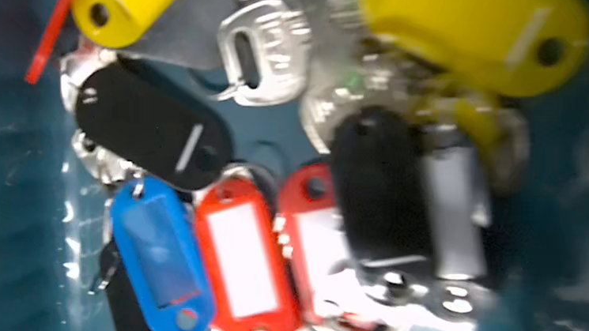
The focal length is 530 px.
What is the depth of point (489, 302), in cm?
13.0
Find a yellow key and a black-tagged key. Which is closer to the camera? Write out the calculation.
Yellow key: at (458, 8), depth ≈ 10.2 cm
Black-tagged key: at (137, 116), depth ≈ 14.1 cm
Depths: 10.2 < 14.1
Closer to the camera: yellow key
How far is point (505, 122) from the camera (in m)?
0.11
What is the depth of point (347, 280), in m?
0.14
